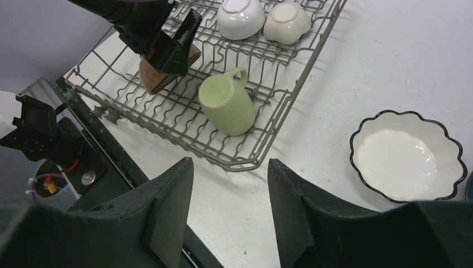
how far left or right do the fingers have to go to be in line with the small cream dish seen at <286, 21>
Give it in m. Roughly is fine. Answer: right by 0.11
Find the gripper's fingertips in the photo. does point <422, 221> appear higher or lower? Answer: lower
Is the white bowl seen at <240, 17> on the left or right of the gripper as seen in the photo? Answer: right
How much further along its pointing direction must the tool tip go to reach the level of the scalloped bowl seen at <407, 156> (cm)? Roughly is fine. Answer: 13
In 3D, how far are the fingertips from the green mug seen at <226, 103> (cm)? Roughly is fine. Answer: 22
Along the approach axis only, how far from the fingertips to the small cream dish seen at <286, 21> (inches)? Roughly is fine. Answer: 16
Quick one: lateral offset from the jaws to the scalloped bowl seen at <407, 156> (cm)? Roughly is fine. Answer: right by 27
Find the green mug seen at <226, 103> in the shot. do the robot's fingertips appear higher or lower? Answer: lower
